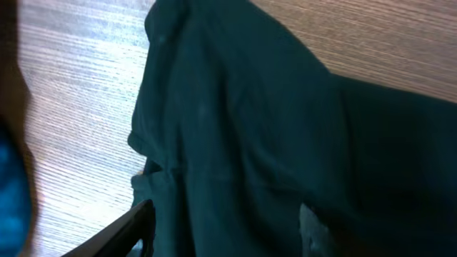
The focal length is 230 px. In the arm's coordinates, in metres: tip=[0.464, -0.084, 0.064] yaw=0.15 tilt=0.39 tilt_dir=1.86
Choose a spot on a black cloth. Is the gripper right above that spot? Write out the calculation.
Black cloth: pixel (267, 135)
Where the gripper would land: (233, 170)
Offset right in the picture ≈ 0.023 m
Offset up in the picture ≈ 0.026 m
Picture right, in the arm's axes = (cos(yaw), sin(yaw)) = (cos(0.15), sin(0.15)) = (0.989, 0.149)
Picture up, in the arm's axes = (-sin(yaw), cos(yaw)) = (-0.149, 0.989)
Move = offset right · picture right + offset up · picture up = 0.023 · (0.989, 0.149) + 0.026 · (-0.149, 0.989) = (0.019, 0.029) m
Target = tip + move = (0.464, -0.084) + (0.019, 0.029) = (0.483, -0.055) m
Distance to move = √(0.019² + 0.029²) = 0.035 m
Lined up (within 0.02 m)? 0.035 ≥ 0.02, so no
